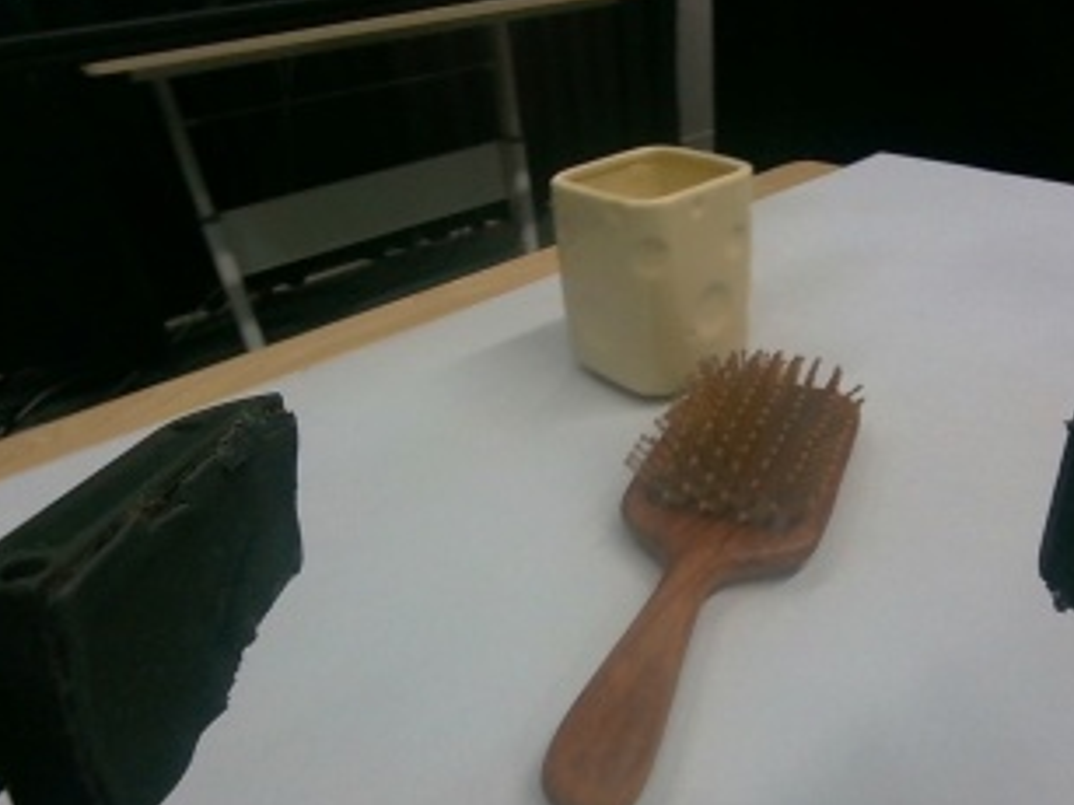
> For the hairbrush to be deleted by the crop, which half of the frame should be trimmed off, left or right?
Right
> Which half of a mirrored copy of this photo contains the hairbrush, right or left?
Left
